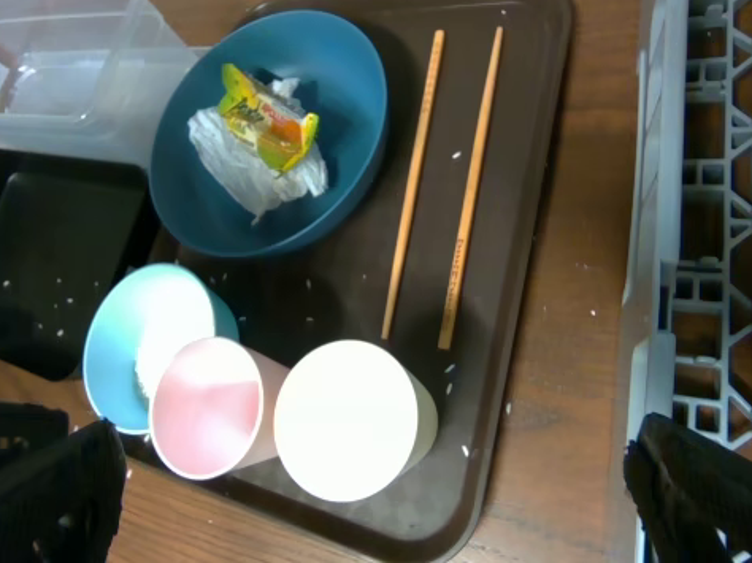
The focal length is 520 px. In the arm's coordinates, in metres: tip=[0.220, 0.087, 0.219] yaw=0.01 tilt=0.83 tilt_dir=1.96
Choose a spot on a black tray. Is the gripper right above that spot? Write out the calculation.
Black tray: pixel (410, 524)
Where the gripper would land: (518, 454)
Error right in the image ~ -0.065 m
Error up in the image ~ -0.040 m
Image right, in the arm's axes = (cos(yaw), sin(yaw)) = (cos(0.01), sin(0.01)) = (1.000, 0.010)
Image up, in the arm's axes = (-sin(yaw), cos(yaw)) = (-0.010, 1.000)
Move = error right * image right + error up * image up = -0.065 * (1.000, 0.010) + (-0.040) * (-0.010, 1.000) = (-0.065, -0.041) m
Target = tip + move = (0.220, 0.087) + (-0.065, -0.041) = (0.155, 0.046) m
Length of the move = sqrt((-0.065)**2 + (-0.041)**2) = 0.077 m
Lined up (within 0.02 m)? 0.077 >= 0.02, so no
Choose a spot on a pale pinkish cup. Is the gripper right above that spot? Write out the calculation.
Pale pinkish cup: pixel (219, 387)
Where the gripper would land: (518, 454)
Error right in the image ~ -0.153 m
Error up in the image ~ 0.036 m
Image right, in the arm's axes = (cos(yaw), sin(yaw)) = (cos(0.01), sin(0.01)) = (1.000, 0.010)
Image up, in the arm's axes = (-sin(yaw), cos(yaw)) = (-0.010, 1.000)
Move = error right * image right + error up * image up = -0.153 * (1.000, 0.010) + 0.036 * (-0.010, 1.000) = (-0.153, 0.034) m
Target = tip + move = (0.220, 0.087) + (-0.153, 0.034) = (0.067, 0.121) m
Length of the move = sqrt((-0.153)**2 + 0.034**2) = 0.157 m
Lined up (within 0.02 m)? 0.157 >= 0.02, so no
